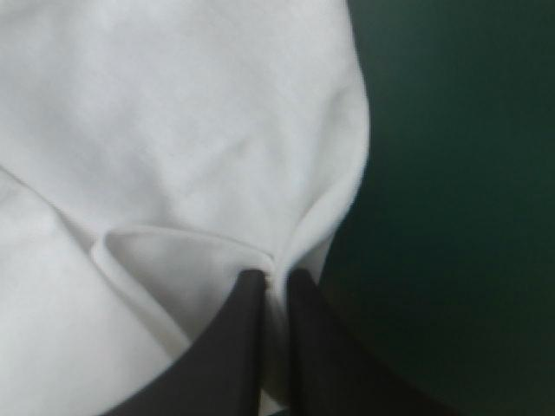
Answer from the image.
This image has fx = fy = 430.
1. Hey, which is nearer the camera, the T-shirt located at <174, 130> or pixel <430, 388>?
the T-shirt located at <174, 130>
2. When you look at this picture and think about how far things are from the camera, which would you say is nearer, pixel <436, 264> or pixel <121, 53>?
pixel <121, 53>
3. From where the camera is, is pixel <322, 68> the more distant one compared to pixel <507, 335>? (Y/N)
N
